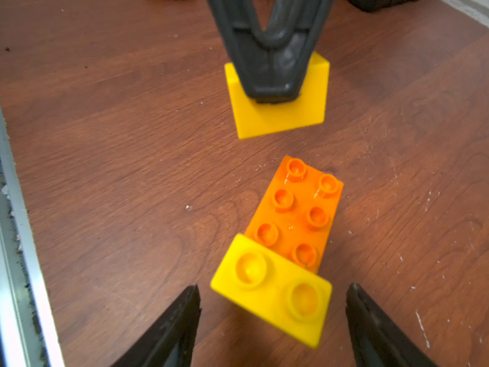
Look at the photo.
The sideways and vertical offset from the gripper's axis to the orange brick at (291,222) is 0.6 cm to the right and 3.5 cm up.
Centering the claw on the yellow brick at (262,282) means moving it 0.4 cm to the left and 2.8 cm up.
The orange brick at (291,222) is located 3.6 cm from the end effector's fingertips.
